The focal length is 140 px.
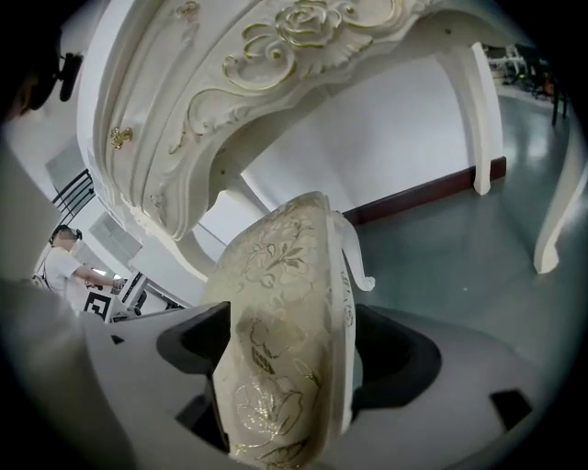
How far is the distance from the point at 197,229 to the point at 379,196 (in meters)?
1.31

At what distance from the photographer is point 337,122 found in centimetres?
38.3

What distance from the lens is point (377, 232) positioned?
0.60m

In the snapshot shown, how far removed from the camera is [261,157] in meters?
0.55

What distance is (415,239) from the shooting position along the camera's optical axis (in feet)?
1.53

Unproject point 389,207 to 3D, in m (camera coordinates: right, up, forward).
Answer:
(0.451, 0.140, 0.562)

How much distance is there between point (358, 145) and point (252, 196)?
0.47m

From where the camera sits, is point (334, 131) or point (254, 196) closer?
point (334, 131)

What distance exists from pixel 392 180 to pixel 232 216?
96.3 centimetres

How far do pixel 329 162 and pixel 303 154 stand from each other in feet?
0.35

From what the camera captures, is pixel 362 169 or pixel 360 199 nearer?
pixel 362 169

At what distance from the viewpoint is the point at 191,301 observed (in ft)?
2.85

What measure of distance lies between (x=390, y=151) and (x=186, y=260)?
74.0 cm

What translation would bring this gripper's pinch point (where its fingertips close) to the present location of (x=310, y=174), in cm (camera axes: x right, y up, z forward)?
(8.7, 32.0, 45.5)

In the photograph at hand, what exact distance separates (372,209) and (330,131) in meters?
0.40

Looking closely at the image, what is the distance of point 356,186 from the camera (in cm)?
54.9

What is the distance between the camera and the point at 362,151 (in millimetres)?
437

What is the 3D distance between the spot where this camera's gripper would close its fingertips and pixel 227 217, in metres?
0.99

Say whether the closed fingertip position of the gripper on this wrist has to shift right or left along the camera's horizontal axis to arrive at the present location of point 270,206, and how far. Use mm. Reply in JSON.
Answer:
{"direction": "left", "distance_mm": 112}

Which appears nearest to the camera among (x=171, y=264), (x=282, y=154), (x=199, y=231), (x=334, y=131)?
(x=334, y=131)

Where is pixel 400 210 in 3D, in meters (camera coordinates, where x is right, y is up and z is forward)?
(0.509, 0.125, 0.553)

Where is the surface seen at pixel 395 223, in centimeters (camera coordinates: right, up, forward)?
(47.8, 6.2, 55.4)

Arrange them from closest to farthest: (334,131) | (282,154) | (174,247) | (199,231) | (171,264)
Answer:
(174,247), (334,131), (282,154), (171,264), (199,231)

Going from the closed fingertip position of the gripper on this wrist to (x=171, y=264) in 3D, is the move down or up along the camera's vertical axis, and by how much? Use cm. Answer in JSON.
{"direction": "down", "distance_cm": 15.0}

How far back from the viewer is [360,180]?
0.52 meters

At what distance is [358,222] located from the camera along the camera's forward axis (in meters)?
0.68

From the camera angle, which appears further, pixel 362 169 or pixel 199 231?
pixel 199 231
